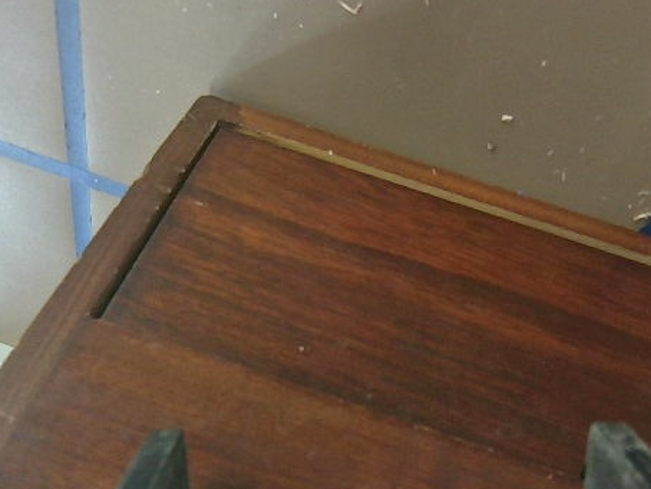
[request] Is the spot at pixel (395, 463) farther from the camera than the spot at pixel (580, 273), or is it the other way around?
[reply] The spot at pixel (580, 273).
[request] depth from camera for the spot at pixel (201, 68)
Answer in inches.
[reply] Roughly 10.2in.
[request] Guess how far the spot at pixel (146, 471) is from the lens. Answer in inches.
[reply] Roughly 4.8in.
[request] Does the spot at pixel (314, 307) fall at a range of less than 10in from the camera? Yes or no?
[reply] Yes.
[request] For the spot at pixel (230, 452) and the spot at pixel (128, 128), which is farther from the camera?
[reply] The spot at pixel (128, 128).
[request] Distance of the spot at pixel (128, 128) relative to the spot at pixel (230, 452), in inches?
[reply] Roughly 6.7in.
[request] How far from the spot at pixel (580, 273) is the spot at pixel (146, 471), in inches?
[reply] Roughly 6.7in.
[request] Measure the spot at pixel (201, 68) to the spot at pixel (395, 463), straight line. Answer in inches.
[reply] Roughly 6.4in.
